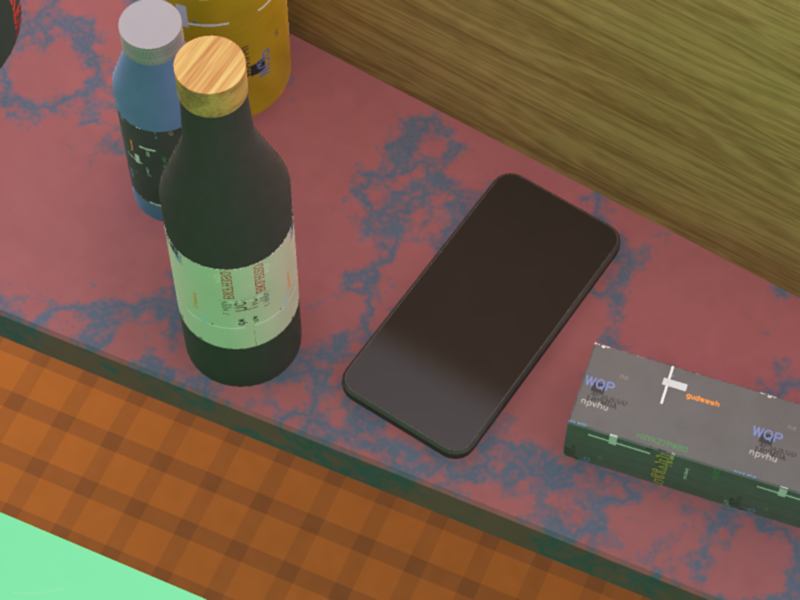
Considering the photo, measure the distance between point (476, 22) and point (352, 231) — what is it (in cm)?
13.0

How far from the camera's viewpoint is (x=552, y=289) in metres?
1.068

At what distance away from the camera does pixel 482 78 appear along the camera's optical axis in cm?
108.5

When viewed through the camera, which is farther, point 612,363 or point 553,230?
point 553,230

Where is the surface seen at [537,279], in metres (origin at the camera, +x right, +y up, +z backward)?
(0.071, 0.011, -1.071)

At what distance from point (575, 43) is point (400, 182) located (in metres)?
0.143

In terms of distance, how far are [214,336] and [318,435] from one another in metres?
0.076

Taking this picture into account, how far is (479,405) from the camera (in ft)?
3.392

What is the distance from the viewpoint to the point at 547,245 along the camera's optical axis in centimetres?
108.1

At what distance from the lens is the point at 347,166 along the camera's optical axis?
1.115m

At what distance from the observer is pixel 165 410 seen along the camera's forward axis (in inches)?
70.86

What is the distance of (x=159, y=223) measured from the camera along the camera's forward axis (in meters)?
1.097

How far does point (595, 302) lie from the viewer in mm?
1074

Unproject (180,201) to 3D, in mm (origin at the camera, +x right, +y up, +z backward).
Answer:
(-98, 44, -923)

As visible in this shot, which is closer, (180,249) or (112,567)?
(112,567)

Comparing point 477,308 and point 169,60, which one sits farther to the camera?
point 477,308

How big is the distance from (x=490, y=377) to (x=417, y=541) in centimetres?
71.7
